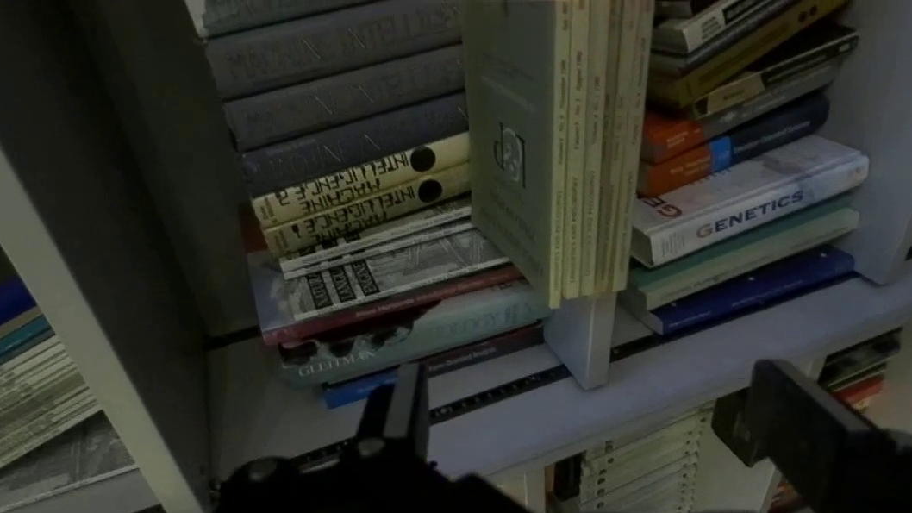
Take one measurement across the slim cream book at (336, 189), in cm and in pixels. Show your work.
Actual span ≈ 19.5 cm
Edges: (257, 215), (468, 147)
Apparent span = √((468 - 257)² + (215 - 147)²) = 222 px
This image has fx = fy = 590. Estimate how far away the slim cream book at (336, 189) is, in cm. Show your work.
Distance = focal length × actual span / apparent span = 590 × 19.5 / 222 = 51.8 cm
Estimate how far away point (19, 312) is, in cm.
44.9
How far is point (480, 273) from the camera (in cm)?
55.5
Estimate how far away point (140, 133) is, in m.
0.580
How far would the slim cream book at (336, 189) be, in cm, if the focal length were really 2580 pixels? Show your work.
Distance = focal length × actual span / apparent span = 2580 × 19.5 / 222 = 226.6 cm
